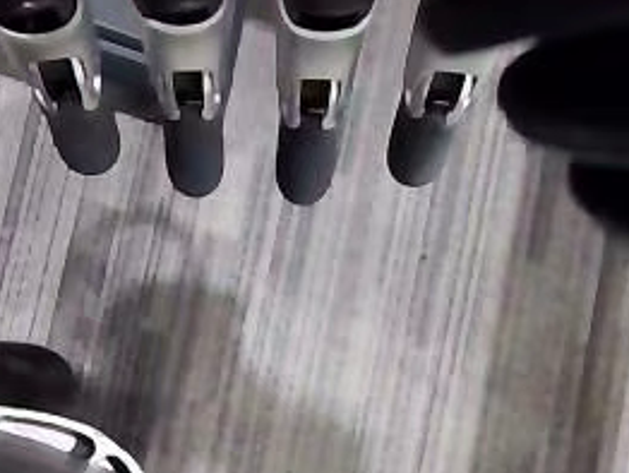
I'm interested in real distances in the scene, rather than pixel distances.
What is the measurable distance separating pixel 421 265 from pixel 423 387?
0.382 ft

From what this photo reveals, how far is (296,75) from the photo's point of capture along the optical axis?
5.90 inches

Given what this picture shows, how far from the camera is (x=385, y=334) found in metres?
0.679

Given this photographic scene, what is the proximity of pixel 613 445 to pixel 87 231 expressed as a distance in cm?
56.9

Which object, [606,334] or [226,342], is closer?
[226,342]

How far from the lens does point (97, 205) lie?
603mm

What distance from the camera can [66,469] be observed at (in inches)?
4.78

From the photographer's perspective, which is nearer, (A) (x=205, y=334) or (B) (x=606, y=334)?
(A) (x=205, y=334)

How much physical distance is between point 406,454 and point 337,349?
0.122 m

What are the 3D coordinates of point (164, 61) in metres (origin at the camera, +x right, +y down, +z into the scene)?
(-0.029, -0.033, 0.146)

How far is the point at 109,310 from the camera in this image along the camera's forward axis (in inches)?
23.30

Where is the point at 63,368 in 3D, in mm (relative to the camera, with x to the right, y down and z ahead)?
(-202, 106, 571)

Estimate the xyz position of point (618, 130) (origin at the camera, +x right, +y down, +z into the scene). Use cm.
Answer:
(2.9, -1.0, 7.4)

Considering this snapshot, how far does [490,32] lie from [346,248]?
1.982 feet

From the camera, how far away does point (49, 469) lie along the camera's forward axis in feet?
0.384

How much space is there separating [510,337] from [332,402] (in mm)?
200

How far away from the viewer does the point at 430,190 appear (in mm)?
723

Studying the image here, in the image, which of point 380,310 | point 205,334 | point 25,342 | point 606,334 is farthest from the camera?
point 606,334

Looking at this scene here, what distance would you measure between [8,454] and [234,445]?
51.3cm

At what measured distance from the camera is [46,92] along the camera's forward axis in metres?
0.142

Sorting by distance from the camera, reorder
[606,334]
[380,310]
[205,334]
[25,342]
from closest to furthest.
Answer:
[25,342] < [205,334] < [380,310] < [606,334]

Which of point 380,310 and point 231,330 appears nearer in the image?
point 231,330

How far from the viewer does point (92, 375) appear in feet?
1.894
